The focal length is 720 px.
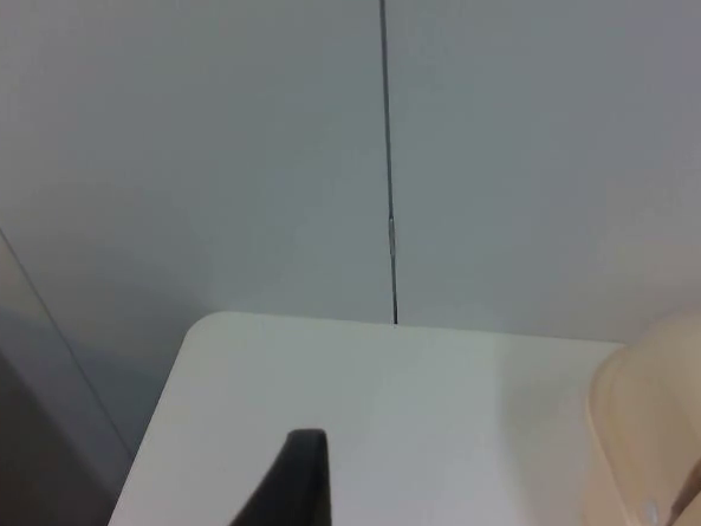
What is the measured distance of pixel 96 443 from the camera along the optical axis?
1052 mm

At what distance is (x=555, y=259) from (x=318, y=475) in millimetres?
574

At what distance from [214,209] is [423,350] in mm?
247

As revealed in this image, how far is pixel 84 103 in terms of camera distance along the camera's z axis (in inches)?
23.17

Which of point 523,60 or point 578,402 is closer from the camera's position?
point 523,60

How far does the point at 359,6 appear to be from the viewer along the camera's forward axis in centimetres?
49.2

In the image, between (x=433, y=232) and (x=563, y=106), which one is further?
(x=433, y=232)

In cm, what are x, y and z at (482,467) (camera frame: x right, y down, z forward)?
(11.4, 17.6, 62.4)

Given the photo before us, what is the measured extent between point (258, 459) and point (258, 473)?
14 millimetres

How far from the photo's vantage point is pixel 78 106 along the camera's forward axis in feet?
1.945

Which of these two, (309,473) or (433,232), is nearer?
(309,473)

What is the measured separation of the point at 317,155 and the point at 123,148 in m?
0.167

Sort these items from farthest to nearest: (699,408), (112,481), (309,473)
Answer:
(112,481) → (699,408) → (309,473)

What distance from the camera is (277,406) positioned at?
68.3 centimetres

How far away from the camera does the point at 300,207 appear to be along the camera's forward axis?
639 millimetres

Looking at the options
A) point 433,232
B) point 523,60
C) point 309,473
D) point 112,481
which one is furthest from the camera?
point 112,481

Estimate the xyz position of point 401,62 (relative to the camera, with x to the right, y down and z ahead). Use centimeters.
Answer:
(3.6, -14.2, 51.8)

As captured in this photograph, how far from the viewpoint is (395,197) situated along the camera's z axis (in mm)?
615

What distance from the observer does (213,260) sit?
711 mm

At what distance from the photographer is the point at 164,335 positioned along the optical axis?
819 mm

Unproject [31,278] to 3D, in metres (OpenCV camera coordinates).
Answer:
(-0.340, 0.017, 0.776)

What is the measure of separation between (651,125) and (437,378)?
300 millimetres

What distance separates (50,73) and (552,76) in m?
0.380
